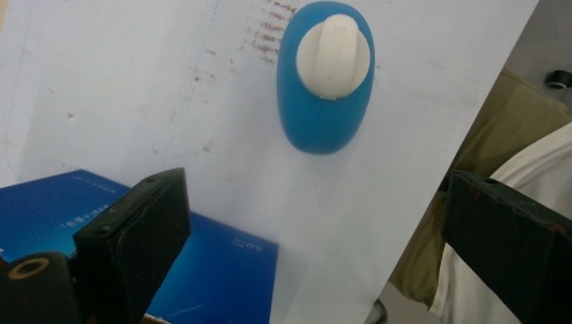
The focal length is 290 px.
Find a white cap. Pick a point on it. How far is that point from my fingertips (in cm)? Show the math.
Where the fingertips would meet: pixel (311, 182), depth ≈ 11.4 cm
White cap: pixel (332, 56), depth ≈ 12.1 cm
Forward = object depth − fingertip depth = 12.1 − 11.4 = 0.7 cm
Right of the fingertips ≈ 1.0 cm
Down from the fingertips ≈ -5.2 cm
Total distance = √(forward² + right² + down²) = √(0.7² + 1.0² + (-5.2)²) = 5.3 cm
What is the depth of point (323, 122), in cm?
14.8
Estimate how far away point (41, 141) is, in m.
0.32
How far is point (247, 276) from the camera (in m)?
0.25
